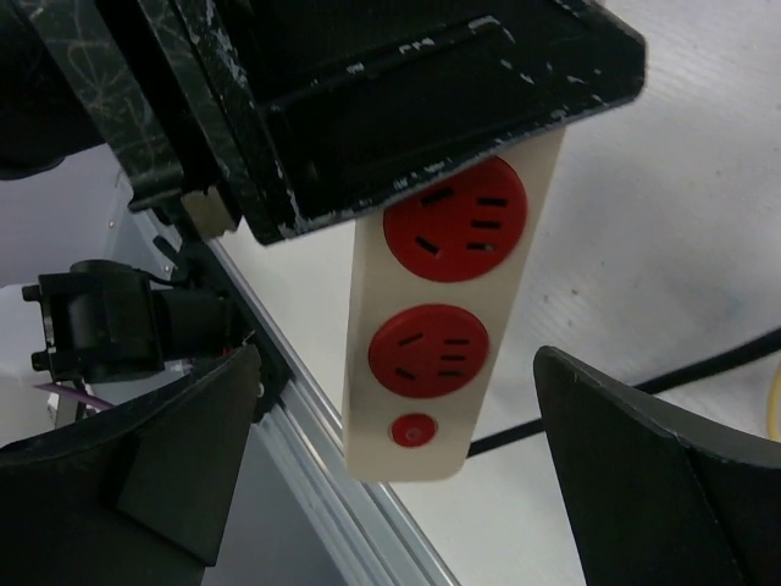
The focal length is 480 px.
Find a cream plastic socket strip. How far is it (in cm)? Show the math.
Location: (386, 289)
Edge pixels: (353, 273), (507, 319)
Size in the image = sqrt((507 - 353)**2 + (319 - 273)**2) = 161 px
Real size ~ 4.8 cm
Distance from the camera = focal length * real size / size in the image = 480 * 4.8 / 161 = 14.3 cm
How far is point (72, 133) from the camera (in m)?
0.095
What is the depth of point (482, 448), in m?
0.285
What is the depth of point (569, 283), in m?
0.247
